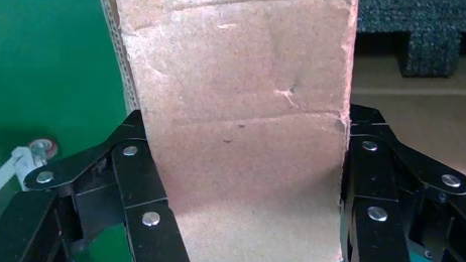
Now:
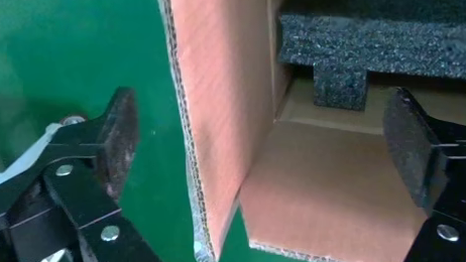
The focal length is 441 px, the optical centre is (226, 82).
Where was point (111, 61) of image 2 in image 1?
[74, 81]
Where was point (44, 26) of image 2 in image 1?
[4, 52]
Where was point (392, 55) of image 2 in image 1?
hidden
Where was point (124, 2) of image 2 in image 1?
[83, 21]
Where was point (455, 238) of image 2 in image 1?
on the gripper
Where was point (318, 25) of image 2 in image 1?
out of view
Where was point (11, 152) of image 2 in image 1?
out of view
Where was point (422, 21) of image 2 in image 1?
out of view
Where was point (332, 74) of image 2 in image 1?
hidden
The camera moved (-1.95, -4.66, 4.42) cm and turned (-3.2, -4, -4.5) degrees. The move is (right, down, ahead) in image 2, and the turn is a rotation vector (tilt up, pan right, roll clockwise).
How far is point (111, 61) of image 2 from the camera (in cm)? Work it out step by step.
Match in image 1: (74, 81)
Lens distortion: small
With the camera's turn undone = (74, 81) rotated by (3.2, 4, 4.5) degrees = (109, 46)
Parallax in y = 46 − 61 = -15 px
Pixels from centre = 46 − 82 = -36 px
Depth = (focal length × move down − pixels from centre × move ahead) ÷ parallax = (441 × (-4.66) − (-36) × 4.42) ÷ (-15) = (-2055.06 − (-159.12)) ÷ (-15) = -1895.94 ÷ (-15) = 126.4 cm
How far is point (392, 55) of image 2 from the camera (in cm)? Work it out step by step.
Match in image 1: hidden, so can't triangulate
Depth by eye ≈ 30.5 cm
